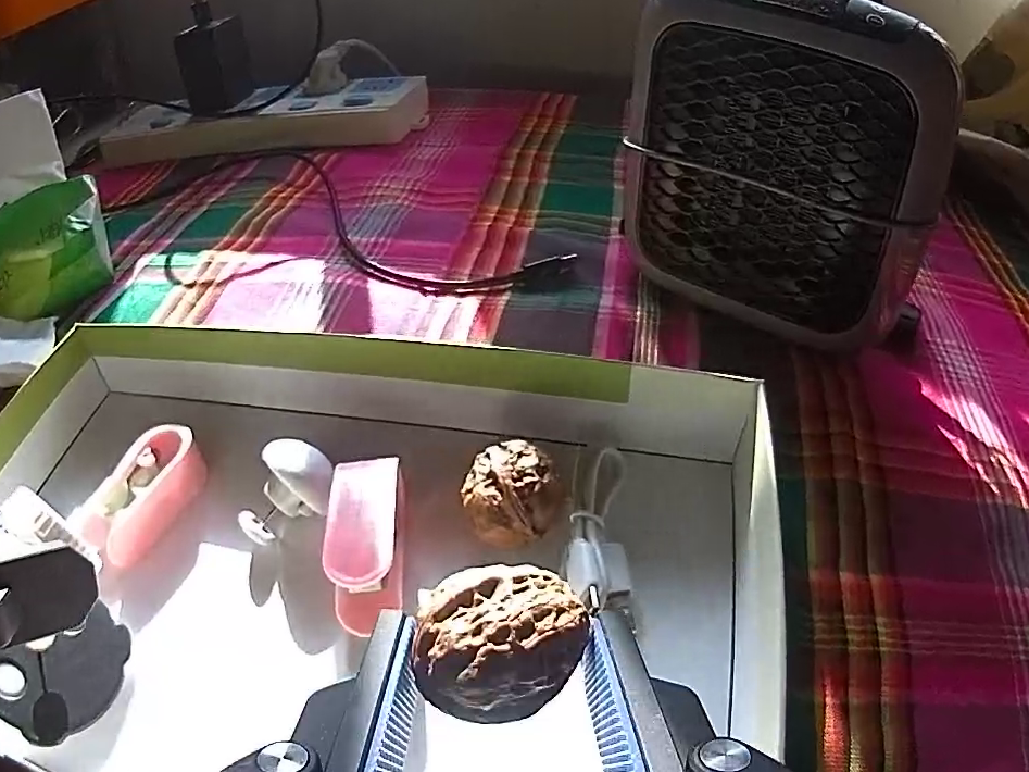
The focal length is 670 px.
**How long is the pink scoop at (363, 524) physically? Report lengths in inches. Leave out the unit.**
1.8

**For the log: distance between the pink scoop at (363, 524) and the box at (236, 633)? Report lengths in inches. Leave out the unit.**
2.0

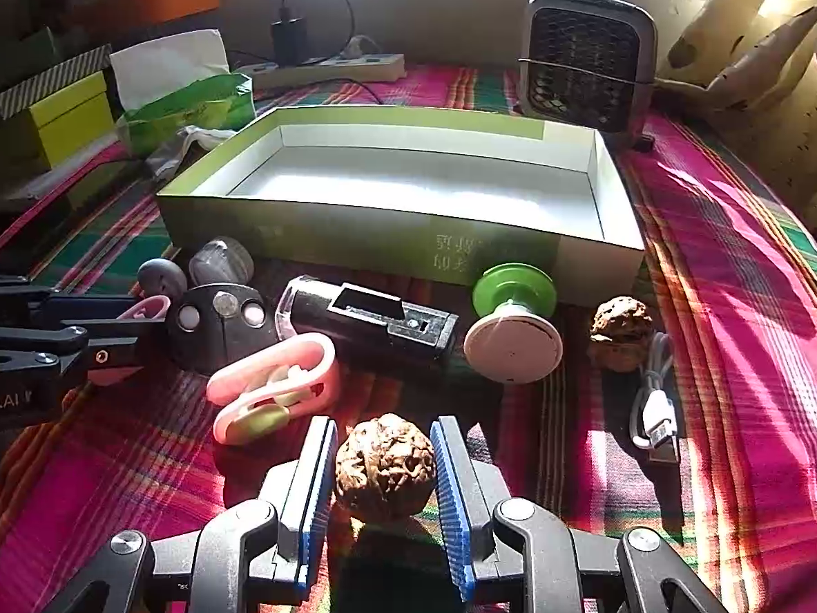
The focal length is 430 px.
**How long is the pink clip at (287, 381) physically? Report lengths in inches. Leave out the unit.**
1.6

**For the log: distance between the walnut at (387, 462) and the pink clip at (287, 381)? Report lengths in inches. Leave out the unit.**
1.9

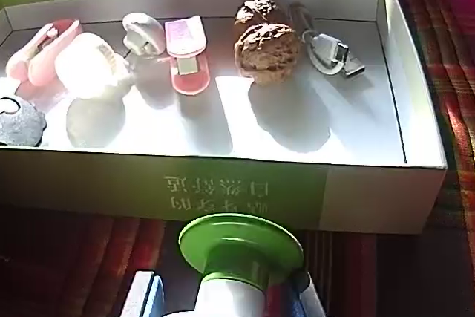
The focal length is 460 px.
**How long is the green flange at (239, 247) physically? Report lengths in inches. Leave out the unit.**
1.3

**For the log: distance between the pink clip at (185, 36) and the green flange at (239, 247)? Report lengths in inches. Leave out the unit.**
4.9

